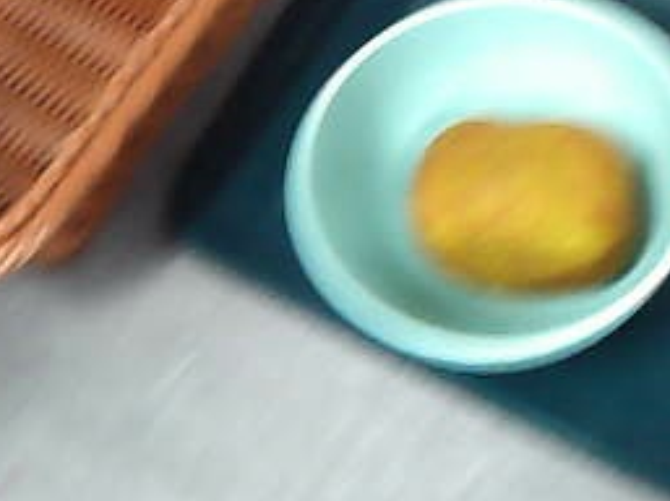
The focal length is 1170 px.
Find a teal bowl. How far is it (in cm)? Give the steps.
Pixel: (522, 53)
Edge pixels: (351, 326), (650, 27)
Size in pixels = √((650 - 351)² + (326 - 27)²) = 423 px
Physical size ≈ 12.3 cm
Depth = focal length · physical size / size in pixels = 1170 · 12.3 / 423 = 34.0 cm
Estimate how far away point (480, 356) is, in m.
0.325
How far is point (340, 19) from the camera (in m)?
0.442
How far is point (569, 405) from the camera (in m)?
0.367
